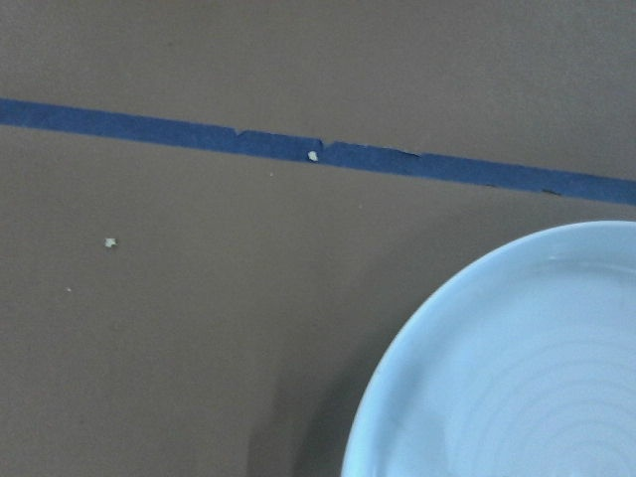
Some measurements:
Seen from the camera, the spot at pixel [14, 79] lies at a depth of 0.167 m.
The image puts the spot at pixel [362, 334] at a depth of 0.166 m.
The spot at pixel [449, 193] is at a depth of 0.174 m.
The spot at pixel [51, 310] has a depth from the camera of 0.159 m.
The spot at pixel [516, 360] is at a depth of 0.160 m.
The distance between the lens and the spot at pixel [302, 78] is 0.175 m.
The spot at pixel [231, 297] sits 0.164 m from the camera.
distance from the spot at pixel [362, 334] to the spot at pixel [516, 360] is roughly 0.054 m
